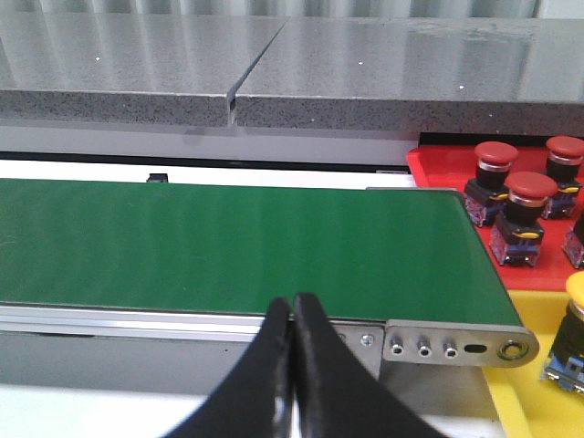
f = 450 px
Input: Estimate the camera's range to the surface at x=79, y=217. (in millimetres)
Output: The camera depth at the surface at x=79, y=217 is 338 millimeters.
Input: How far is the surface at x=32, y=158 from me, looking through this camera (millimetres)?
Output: Relative to the camera, the surface at x=32, y=158 sits at a depth of 595 millimeters.
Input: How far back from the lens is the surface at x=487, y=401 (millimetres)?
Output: Measured from the camera, the surface at x=487, y=401 is 281 millimeters away.
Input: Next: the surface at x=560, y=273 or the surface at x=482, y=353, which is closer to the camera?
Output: Between the surface at x=482, y=353 and the surface at x=560, y=273, the nearer to the camera turns out to be the surface at x=482, y=353.
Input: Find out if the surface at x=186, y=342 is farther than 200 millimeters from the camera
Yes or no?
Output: Yes
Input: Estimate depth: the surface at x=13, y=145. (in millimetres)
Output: The surface at x=13, y=145 lies at roughly 592 millimeters from the camera.
